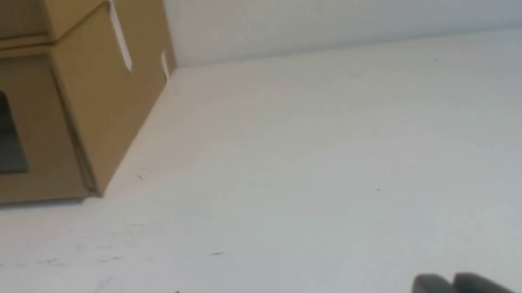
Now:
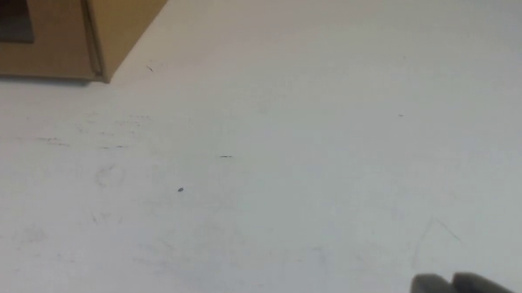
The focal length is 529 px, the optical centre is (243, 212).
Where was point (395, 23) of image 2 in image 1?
[363, 100]
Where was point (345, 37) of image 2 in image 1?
[319, 120]
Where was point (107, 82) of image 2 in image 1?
[101, 196]
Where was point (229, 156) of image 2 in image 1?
[220, 252]
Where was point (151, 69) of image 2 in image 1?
[141, 177]
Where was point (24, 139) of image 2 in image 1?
[26, 263]
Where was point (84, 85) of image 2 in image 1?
[80, 202]
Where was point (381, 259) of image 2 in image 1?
out of view
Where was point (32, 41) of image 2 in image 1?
[26, 170]
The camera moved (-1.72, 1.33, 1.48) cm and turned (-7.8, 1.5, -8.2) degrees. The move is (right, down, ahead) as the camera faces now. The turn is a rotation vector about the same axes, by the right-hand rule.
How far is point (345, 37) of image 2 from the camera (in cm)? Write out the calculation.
Match in image 1: (319, 120)
Lens distortion: small
With the camera's turn undone = (319, 120) rotated by (7.8, -1.5, 8.2) degrees = (325, 56)
Parallax in x = 325 - 345 = -20 px
Pixels from centre = 325 - 243 = 82 px
Depth = (focal length · move right - pixels from centre · move ahead) / parallax = (529 · (-1.72) - 82 · 1.48) / (-20) = (-909.88 - 121.36) / (-20) = -1031.24 / (-20) = 51.6 cm
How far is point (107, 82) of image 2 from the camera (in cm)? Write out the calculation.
Match in image 1: (101, 196)
Lens distortion: small
With the camera's turn undone = (101, 196) rotated by (7.8, -1.5, 8.2) degrees = (93, 101)
Parallax in y = 101 - 82 = 19 px
Pixels from centre = 101 - 212 = -111 px
Depth = (focal length · move down - pixels from centre · move ahead) / parallax = (529 · 1.33 - (-111) · 1.48) / 19 = (703.57 - (-164.28)) / 19 = 867.85 / 19 = 45.7 cm
